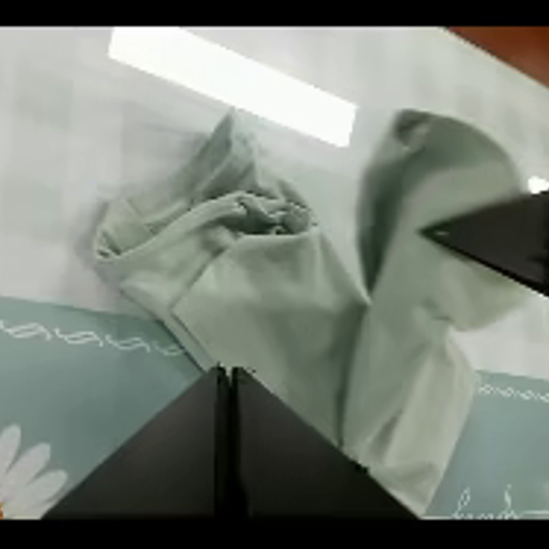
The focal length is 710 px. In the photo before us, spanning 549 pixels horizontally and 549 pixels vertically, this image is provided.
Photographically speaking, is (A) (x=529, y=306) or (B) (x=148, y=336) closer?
(B) (x=148, y=336)

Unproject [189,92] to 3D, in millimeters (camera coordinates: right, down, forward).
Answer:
(-65, -139, 536)

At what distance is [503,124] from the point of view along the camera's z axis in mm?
823

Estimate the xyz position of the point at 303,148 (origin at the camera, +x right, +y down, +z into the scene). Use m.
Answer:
(0.025, -0.108, 0.604)

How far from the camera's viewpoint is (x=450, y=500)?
0.624 m

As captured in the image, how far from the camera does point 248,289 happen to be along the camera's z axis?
521 millimetres

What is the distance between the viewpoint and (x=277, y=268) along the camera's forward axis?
0.538m

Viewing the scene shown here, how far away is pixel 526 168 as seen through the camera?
83.3 cm

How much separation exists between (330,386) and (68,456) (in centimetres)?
21.7

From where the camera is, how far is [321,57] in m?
0.645

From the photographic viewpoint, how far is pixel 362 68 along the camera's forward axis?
2.229 ft

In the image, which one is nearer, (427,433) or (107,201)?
(107,201)

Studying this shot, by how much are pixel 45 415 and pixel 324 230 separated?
28.4 cm

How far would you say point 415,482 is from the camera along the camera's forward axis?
1.965ft

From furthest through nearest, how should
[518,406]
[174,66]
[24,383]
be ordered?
[518,406], [174,66], [24,383]

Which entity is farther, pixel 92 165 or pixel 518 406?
pixel 518 406

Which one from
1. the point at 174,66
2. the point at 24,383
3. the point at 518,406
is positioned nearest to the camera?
the point at 24,383

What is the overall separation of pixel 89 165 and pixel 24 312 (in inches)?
4.38

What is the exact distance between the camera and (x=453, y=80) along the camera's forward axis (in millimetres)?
777

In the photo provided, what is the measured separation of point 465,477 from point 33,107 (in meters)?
0.480

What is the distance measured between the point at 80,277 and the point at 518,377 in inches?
18.92

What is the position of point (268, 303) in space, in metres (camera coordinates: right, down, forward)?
(-0.004, 0.022, 0.529)

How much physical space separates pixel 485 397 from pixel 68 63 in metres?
0.484
